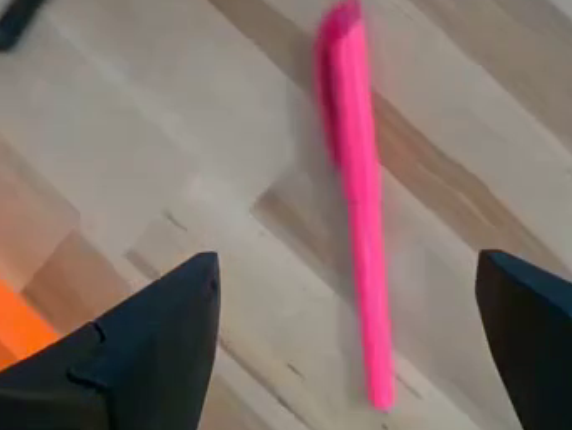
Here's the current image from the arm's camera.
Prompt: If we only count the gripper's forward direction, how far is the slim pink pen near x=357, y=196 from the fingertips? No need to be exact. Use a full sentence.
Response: Looking down the gripper's axis, the fingertips are behind the slim pink pen near x=357, y=196 by 0.07 metres.

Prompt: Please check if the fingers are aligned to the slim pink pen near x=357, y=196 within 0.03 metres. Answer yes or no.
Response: Yes

